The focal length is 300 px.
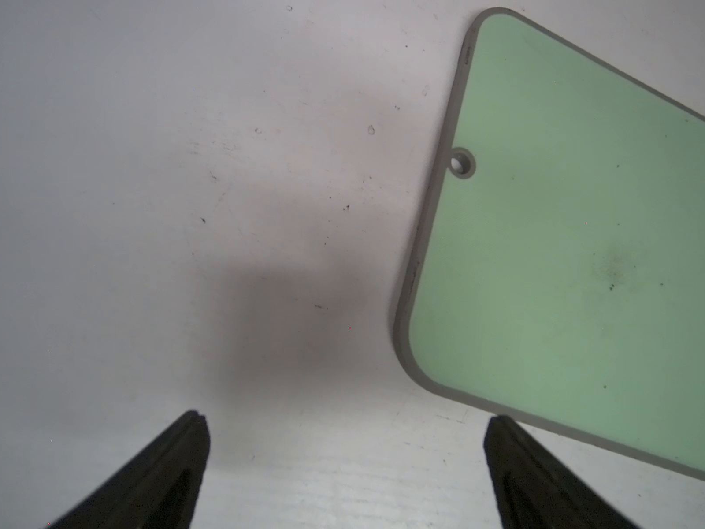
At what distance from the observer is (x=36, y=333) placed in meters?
0.12

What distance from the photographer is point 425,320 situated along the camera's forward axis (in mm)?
156

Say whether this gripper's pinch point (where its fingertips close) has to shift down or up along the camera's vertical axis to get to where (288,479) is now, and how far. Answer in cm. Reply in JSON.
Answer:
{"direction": "down", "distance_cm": 4.3}

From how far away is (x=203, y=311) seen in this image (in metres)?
0.14

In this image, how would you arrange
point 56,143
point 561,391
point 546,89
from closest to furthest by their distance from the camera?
point 56,143, point 561,391, point 546,89

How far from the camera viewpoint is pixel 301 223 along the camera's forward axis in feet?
0.51

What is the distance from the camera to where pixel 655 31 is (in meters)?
0.23

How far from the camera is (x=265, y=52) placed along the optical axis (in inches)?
6.47

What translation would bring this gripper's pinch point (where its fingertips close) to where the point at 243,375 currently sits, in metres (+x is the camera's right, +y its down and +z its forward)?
(-0.051, -0.001, 0.043)

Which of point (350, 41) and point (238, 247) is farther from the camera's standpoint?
point (350, 41)

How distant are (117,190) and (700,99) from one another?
0.41 m

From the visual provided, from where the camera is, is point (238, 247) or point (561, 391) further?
point (561, 391)

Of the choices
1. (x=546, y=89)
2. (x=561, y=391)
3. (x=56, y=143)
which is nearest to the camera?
(x=56, y=143)

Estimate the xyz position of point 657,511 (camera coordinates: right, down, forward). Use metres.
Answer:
(0.174, 0.131, 0.170)

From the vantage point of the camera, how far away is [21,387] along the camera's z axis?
12.1 cm

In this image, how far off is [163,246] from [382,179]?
0.12 metres

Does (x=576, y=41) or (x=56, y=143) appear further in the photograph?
(x=576, y=41)

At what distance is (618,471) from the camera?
170 mm

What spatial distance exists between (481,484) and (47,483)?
7.60 inches

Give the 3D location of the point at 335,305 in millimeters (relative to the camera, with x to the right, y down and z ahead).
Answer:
(-9, 20, 152)

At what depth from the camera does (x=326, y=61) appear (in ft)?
0.56

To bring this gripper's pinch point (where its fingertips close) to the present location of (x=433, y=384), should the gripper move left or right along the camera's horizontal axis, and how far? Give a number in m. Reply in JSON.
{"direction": "right", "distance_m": 0.042}

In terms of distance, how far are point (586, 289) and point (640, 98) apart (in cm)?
15.0

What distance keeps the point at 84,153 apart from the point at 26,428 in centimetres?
11.3

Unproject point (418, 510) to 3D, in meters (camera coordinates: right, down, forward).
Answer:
(0.032, 0.112, 0.146)

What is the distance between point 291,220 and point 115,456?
121 millimetres

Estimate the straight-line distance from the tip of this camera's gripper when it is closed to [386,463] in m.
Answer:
0.07
